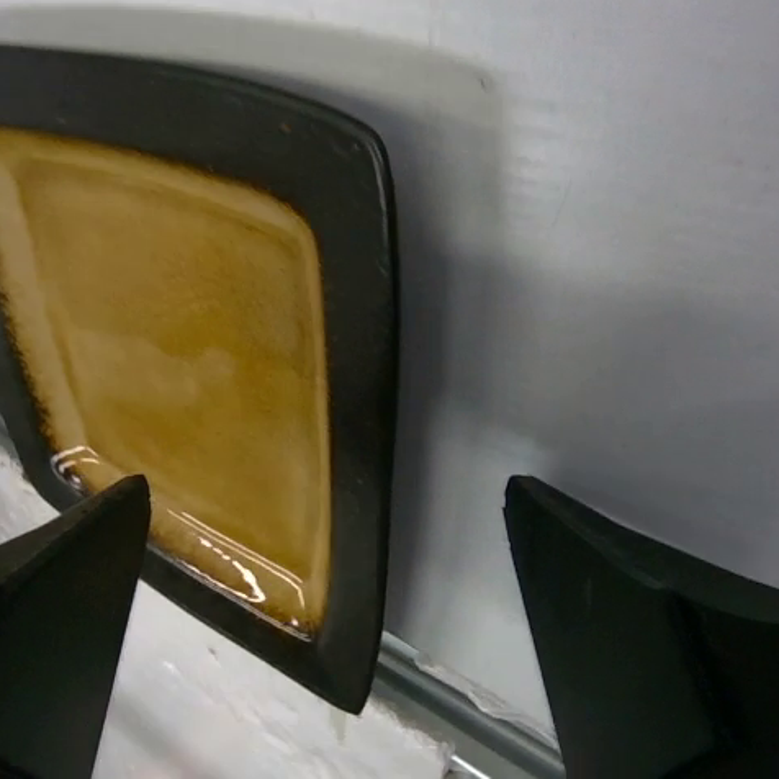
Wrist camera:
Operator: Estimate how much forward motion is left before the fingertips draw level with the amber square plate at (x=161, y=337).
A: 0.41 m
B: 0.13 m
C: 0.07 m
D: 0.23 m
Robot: C
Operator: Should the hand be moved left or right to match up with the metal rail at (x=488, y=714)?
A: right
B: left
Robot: A
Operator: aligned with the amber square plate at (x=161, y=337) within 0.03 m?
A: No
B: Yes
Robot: A
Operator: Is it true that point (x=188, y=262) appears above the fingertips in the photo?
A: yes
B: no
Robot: A
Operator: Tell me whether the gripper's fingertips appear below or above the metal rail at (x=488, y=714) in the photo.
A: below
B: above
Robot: B
